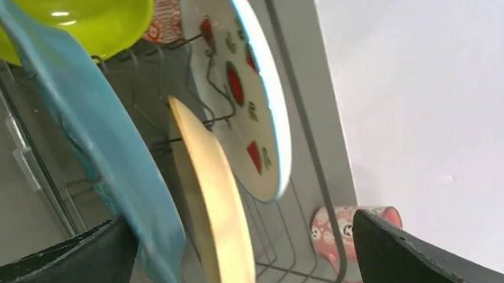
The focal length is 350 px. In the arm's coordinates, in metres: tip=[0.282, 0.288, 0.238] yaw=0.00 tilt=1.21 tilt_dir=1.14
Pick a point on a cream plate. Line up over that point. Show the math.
Cream plate: pixel (215, 221)
Going straight down, the gripper lands at: (53, 217)
Gap right in the image ≈ 0.027 m
Gap up in the image ≈ -0.002 m
Image right, in the arm's axes = (cos(yaw), sin(yaw)) = (cos(0.00), sin(0.00)) = (1.000, 0.000)
Image up, in the arm's axes = (-sin(yaw), cos(yaw)) = (0.000, 1.000)
Move = gap right × image right + gap up × image up = 0.027 × (1.000, 0.000) + (-0.002) × (0.000, 1.000) = (0.027, -0.002) m
New position = tip + move = (0.282, 0.288) + (0.027, -0.002) = (0.309, 0.286) m
Distance to move = √(0.027² + (-0.002)²) = 0.027 m
Lined up to begin with (within 0.02 m)? 0.027 ≥ 0.02, so no
